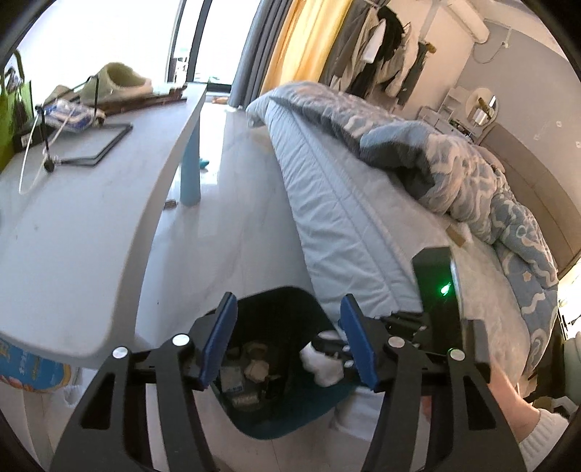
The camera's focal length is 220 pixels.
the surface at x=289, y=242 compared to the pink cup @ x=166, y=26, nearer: not visible
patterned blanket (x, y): x=454, y=170
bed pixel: x=349, y=217
